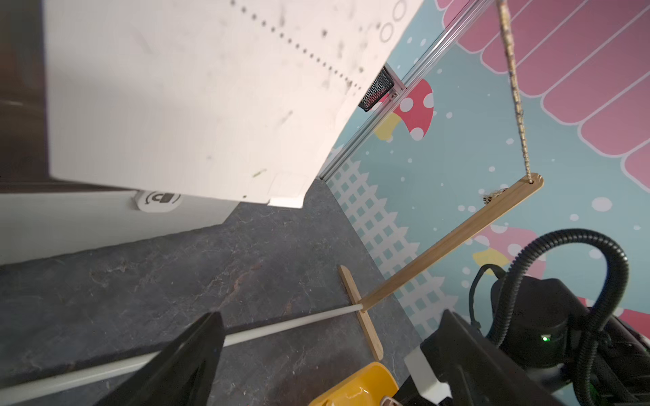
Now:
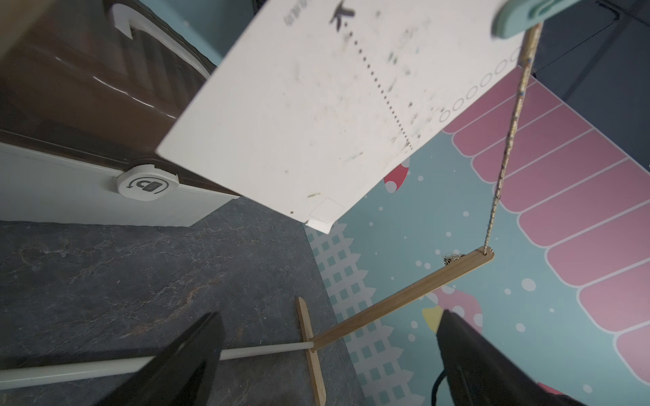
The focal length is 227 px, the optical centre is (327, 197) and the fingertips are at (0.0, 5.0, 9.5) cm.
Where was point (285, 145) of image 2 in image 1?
[186, 133]
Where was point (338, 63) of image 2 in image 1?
[191, 14]
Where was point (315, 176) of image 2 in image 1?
[246, 155]
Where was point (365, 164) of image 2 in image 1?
[304, 124]
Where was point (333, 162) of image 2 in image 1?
[259, 135]
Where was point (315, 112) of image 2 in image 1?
[199, 83]
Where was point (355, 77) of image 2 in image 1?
[224, 23]
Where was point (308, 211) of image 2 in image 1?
[264, 191]
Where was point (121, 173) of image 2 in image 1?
[136, 193]
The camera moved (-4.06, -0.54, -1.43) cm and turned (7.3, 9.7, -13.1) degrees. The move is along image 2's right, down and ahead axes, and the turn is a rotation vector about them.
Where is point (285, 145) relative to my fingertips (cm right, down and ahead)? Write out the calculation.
Same point in image 1: (186, 133)
Lens distortion: small
Corrected for the turn = (186, 133) rotated by (-7.3, -9.7, 13.1) degrees = (151, 120)
Parallax in x = 151 - 285 = -134 px
Pixels from centre = 151 - 327 = -176 px
Depth = (focal length · move right - pixels from centre · move ahead) / parallax = (227 · (-4.06) - (-176) · (-1.43)) / (-134) = (-921.62 - 251.68) / (-134) = -1173.3 / (-134) = 8.8 cm
Right of the camera = (x - centre x) · depth / focal length = (285 - 327) · 8.8 / 227 = -1.6 cm
Down from the camera = (y - centre y) · depth / focal length = (145 - 197) · 8.8 / 227 = -2.0 cm
Offset = (right, down, depth) - fingertips = (-1.6, -2.0, 8.8) - (0.0, 5.0, 9.5) = (-1.6, -7.0, -0.7) cm
Between the fingers? no
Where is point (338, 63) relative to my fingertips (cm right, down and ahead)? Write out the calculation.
Same point in image 1: (191, 14)
Lens distortion: small
Corrected for the turn = (191, 14) rotated by (-7.3, -9.7, 13.1) degrees = (195, 13)
Parallax in x = 195 - 338 = -143 px
Pixels from centre = 195 - 327 = -132 px
Depth = (focal length · move right - pixels from centre · move ahead) / parallax = (227 · (-4.06) - (-132) · (-1.43)) / (-143) = (-921.62 - 188.76) / (-143) = -1110.38 / (-143) = 7.8 cm
Right of the camera ≈ 0.4 cm
Down from the camera ≈ -4.3 cm
Offset = (right, down, depth) - fingertips = (0.4, -4.3, 7.8) - (0.0, 5.0, 9.5) = (0.4, -9.3, -1.7) cm
Between the fingers? no
